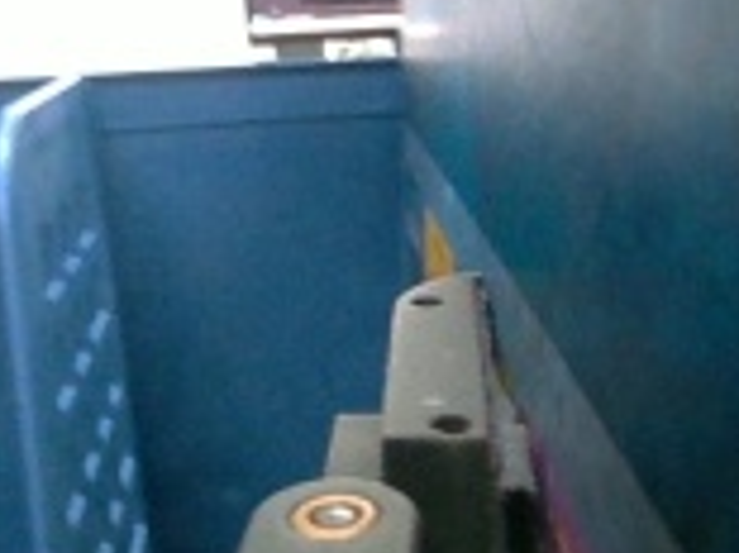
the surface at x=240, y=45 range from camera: 161.6 cm
